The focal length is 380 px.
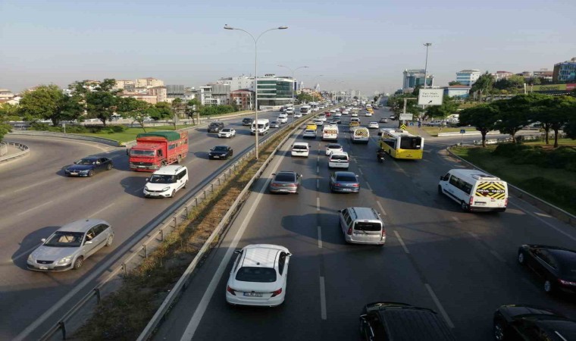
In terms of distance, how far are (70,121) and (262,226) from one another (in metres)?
58.3

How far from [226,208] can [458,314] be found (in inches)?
487

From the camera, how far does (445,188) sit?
79.6ft

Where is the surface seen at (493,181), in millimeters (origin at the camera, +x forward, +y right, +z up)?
(20500, 11198, -600)

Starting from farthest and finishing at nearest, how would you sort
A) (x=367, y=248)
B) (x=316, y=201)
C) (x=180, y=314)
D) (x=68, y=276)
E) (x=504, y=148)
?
(x=504, y=148) > (x=316, y=201) > (x=367, y=248) > (x=68, y=276) > (x=180, y=314)

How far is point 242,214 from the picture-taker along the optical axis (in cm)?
1947

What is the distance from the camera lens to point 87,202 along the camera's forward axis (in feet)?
70.5

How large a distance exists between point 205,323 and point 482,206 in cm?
1680

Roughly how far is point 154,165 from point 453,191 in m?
21.6

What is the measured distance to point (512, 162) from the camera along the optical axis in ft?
120

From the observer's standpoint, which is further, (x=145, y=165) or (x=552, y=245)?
(x=145, y=165)

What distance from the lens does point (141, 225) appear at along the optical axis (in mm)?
17984

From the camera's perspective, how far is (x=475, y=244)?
16500 mm

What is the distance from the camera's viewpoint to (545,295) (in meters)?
12.2

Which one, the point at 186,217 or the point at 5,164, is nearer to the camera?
the point at 186,217

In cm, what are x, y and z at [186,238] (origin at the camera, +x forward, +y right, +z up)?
(1582, -427, -286)

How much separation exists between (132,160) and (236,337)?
23.3 meters

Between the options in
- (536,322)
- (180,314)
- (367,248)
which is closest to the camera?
(536,322)

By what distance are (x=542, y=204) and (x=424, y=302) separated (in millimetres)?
15880

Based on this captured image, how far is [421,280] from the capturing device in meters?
12.8

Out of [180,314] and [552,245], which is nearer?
[180,314]

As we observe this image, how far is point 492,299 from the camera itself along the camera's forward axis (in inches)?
463

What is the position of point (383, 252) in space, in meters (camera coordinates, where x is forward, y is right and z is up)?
(15.19, 3.85, -3.33)
